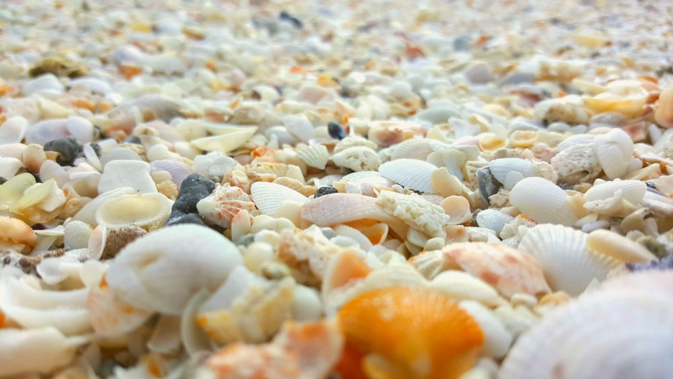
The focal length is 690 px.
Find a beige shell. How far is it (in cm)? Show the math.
Position in the image: (565, 258)
Opposite edges: (526, 233), (604, 279)
Span in the image = sqrt((604 - 526)^2 + (279 - 233)^2) = 91 px
Actual span ≈ 2.0 cm
Depth = focal length * actual span / span in the image = 690 * 2.0 / 91 = 15.2 cm
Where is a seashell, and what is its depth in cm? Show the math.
Position in the image: (171, 267)
Opposite edges: (109, 285), (235, 248)
Span in the image = sqrt((235 - 109)^2 + (285 - 248)^2) = 131 px
Actual span ≈ 2.5 cm
Depth = focal length * actual span / span in the image = 690 * 2.5 / 131 = 13.2 cm
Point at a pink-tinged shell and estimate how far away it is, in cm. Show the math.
Position in the image: (499, 266)
Opposite edges: (444, 248), (548, 285)
Span in the image = sqrt((548 - 444)^2 + (285 - 248)^2) = 110 px
Actual span ≈ 2.3 cm
Depth = focal length * actual span / span in the image = 690 * 2.3 / 110 = 14.4 cm
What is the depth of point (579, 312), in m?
0.115
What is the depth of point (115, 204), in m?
0.182
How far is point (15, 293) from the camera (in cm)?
14.1
